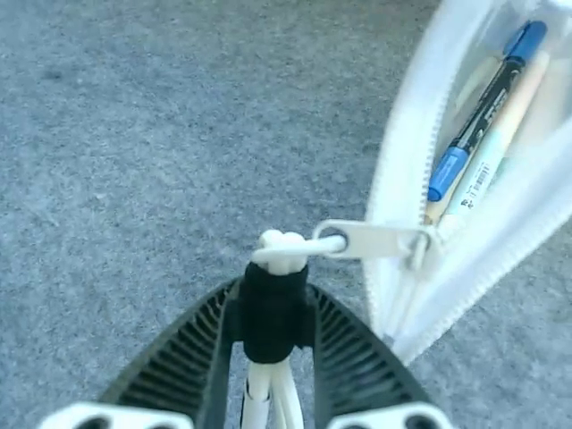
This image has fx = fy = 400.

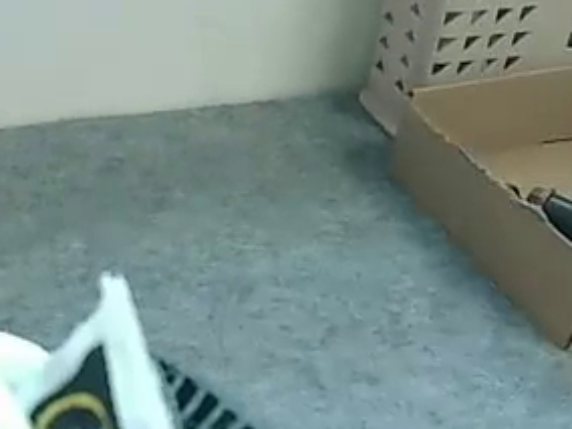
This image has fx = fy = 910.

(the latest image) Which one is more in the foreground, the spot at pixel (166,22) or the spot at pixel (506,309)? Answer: The spot at pixel (506,309)
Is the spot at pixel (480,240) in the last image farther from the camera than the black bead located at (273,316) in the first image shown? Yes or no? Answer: Yes
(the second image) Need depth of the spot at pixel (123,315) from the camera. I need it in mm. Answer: 105 mm
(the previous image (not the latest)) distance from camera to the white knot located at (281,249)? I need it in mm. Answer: 106 mm
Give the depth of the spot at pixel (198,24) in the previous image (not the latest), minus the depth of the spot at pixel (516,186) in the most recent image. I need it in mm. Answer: -157 mm
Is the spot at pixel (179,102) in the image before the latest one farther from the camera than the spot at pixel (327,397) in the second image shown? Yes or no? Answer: No
